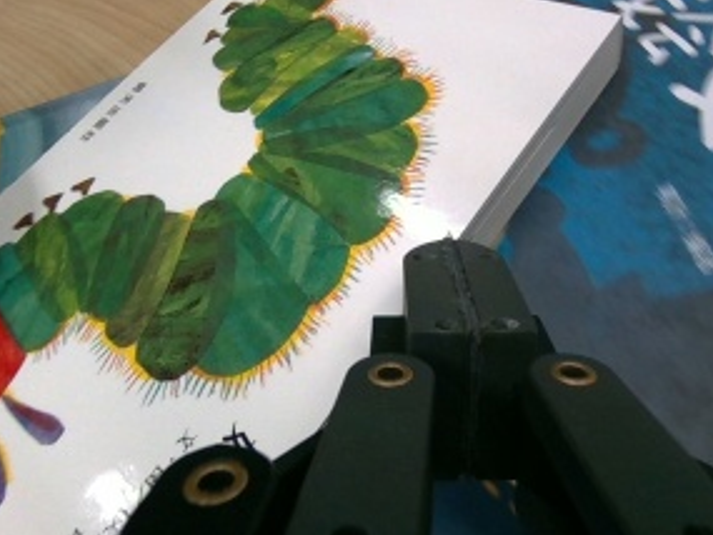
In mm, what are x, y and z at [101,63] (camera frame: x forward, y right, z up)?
(275, -125, 100)

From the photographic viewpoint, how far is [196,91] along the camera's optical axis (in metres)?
0.17

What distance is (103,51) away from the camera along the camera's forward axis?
11.09 inches

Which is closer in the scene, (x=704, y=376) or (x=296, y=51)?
(x=704, y=376)

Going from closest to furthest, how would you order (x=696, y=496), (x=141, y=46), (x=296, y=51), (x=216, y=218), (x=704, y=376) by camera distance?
1. (x=696, y=496)
2. (x=704, y=376)
3. (x=216, y=218)
4. (x=296, y=51)
5. (x=141, y=46)

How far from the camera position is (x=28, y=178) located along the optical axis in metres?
0.16

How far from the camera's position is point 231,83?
162 millimetres

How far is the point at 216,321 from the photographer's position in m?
0.10

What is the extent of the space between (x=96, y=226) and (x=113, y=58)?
6.99 inches

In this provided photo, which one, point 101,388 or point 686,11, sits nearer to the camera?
point 101,388

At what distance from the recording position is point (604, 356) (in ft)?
0.33

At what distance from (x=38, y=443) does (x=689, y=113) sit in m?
0.15

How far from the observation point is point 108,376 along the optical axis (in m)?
0.10

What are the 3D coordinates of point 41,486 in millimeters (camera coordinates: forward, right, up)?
(100, -54, -38)

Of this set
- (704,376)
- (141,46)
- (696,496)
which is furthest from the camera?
(141,46)

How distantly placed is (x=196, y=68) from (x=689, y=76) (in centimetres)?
14.0

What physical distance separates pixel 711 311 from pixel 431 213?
0.06 m

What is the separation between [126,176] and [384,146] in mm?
71

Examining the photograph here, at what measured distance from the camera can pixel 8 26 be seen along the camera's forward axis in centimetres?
33.3

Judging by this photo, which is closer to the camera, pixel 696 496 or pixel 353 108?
pixel 696 496

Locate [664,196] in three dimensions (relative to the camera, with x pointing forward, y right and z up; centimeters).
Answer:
(11.2, 6.7, 1.5)

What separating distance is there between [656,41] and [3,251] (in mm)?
183

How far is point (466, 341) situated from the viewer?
74 millimetres
